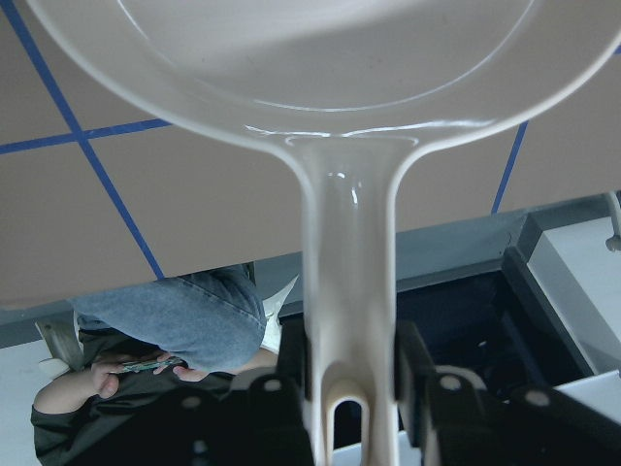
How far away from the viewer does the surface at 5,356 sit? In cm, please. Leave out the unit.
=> 146.1
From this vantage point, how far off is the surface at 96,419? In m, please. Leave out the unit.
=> 1.080
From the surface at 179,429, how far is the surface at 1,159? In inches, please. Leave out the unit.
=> 17.4
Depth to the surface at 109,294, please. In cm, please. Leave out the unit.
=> 69.5
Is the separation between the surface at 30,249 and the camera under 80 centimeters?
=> Yes.
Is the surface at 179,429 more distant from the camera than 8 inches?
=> No.
